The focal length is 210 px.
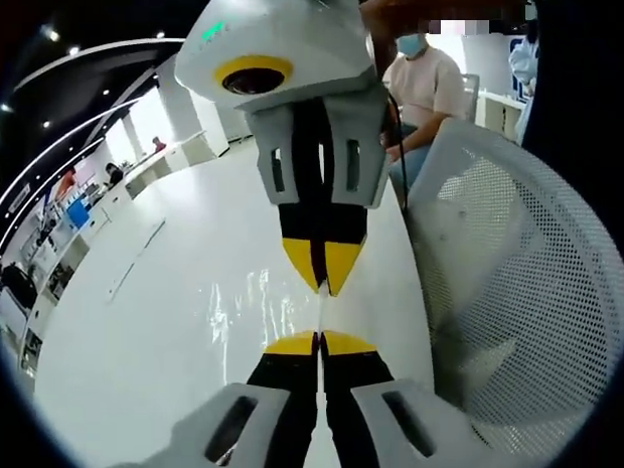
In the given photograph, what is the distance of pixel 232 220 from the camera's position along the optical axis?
40.2cm

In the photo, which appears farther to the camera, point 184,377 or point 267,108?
point 184,377

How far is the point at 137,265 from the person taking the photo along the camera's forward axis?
1.200ft

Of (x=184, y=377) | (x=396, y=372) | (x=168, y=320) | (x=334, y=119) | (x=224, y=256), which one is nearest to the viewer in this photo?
(x=334, y=119)

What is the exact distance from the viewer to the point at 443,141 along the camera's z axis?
0.235 meters

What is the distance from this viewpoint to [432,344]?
173 mm

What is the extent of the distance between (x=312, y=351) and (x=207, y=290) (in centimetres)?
24.1

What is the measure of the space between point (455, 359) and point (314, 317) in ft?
0.520

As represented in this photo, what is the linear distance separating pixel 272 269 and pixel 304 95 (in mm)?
234

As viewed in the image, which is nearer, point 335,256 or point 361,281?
point 335,256

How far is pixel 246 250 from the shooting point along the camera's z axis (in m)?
0.326

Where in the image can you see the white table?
(139, 332)

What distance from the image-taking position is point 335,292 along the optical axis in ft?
0.482

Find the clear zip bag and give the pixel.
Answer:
(260, 306)

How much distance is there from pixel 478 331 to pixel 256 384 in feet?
0.629

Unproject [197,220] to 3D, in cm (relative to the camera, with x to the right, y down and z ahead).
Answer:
(-26.6, -2.9, 44.1)

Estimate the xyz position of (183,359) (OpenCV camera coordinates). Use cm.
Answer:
(-16.0, 15.8, 19.3)

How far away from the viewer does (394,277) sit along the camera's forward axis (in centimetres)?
23.3

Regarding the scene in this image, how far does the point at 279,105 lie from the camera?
0.103m
